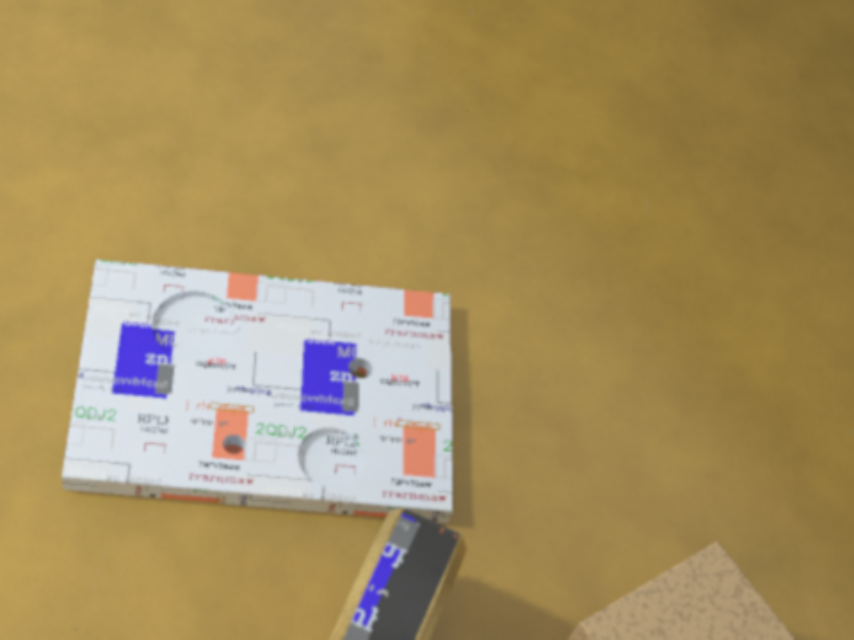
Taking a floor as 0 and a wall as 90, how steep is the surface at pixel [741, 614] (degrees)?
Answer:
0
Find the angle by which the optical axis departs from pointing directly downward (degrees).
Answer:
35
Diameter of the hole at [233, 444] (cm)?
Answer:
1
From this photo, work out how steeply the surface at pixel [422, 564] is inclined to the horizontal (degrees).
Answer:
10
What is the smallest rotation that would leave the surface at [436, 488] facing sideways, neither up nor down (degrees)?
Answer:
90
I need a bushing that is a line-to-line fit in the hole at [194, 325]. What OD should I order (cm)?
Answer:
4
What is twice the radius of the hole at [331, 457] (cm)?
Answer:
3
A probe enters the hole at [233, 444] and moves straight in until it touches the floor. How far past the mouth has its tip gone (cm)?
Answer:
1
